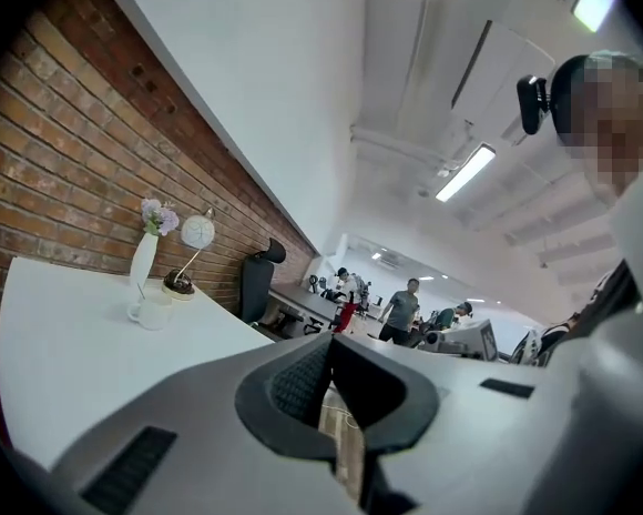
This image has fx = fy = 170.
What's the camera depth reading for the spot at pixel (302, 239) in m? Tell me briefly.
Roughly 2.28 m from the viewpoint.
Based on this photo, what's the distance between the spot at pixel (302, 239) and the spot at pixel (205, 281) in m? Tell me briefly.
1.48 m or so.
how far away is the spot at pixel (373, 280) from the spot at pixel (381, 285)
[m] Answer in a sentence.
I'd say 0.31 m.
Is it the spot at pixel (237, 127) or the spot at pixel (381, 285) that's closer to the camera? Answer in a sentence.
The spot at pixel (237, 127) sits closer.
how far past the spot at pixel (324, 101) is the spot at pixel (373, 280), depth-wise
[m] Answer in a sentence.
The gap is 3.70 m.
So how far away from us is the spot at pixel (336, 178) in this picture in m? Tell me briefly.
Looks like 2.04 m.
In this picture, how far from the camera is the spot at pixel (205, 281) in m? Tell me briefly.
Maybe 0.93 m.
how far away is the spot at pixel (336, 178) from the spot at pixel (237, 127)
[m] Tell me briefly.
Around 1.68 m.
